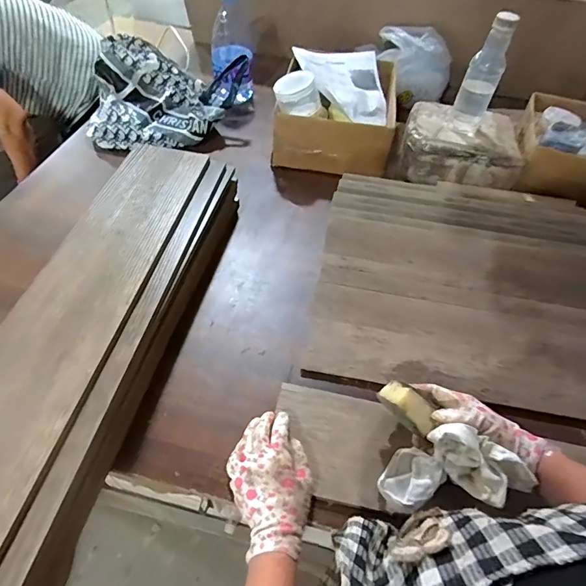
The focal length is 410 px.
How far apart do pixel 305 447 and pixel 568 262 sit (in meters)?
0.51

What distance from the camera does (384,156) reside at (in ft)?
2.64

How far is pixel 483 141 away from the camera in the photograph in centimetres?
83.0

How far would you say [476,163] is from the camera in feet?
2.66

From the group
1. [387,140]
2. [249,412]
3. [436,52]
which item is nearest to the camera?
[249,412]

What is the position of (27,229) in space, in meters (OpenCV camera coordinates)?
(-0.466, -0.111, 0.725)

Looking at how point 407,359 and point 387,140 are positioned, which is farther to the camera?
point 387,140

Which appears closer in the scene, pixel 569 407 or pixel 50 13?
pixel 569 407

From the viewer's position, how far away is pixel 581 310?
633 mm

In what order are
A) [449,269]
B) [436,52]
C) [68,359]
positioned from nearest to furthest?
[68,359], [449,269], [436,52]

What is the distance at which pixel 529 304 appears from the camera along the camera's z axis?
2.091 feet

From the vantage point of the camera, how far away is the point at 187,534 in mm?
1228

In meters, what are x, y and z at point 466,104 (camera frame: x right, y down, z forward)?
(0.348, -0.378, 0.830)

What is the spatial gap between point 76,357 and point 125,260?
15.4 centimetres

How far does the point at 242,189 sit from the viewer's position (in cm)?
84.9

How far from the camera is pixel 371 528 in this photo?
35.9 centimetres

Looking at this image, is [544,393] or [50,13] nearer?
[544,393]

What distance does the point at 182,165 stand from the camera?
700mm

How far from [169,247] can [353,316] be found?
291mm

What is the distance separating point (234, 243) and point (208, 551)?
98.2 cm

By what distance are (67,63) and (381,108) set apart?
92.2 cm

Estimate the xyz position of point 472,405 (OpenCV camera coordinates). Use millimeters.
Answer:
(221, 138, 508)

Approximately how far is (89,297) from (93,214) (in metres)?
0.15
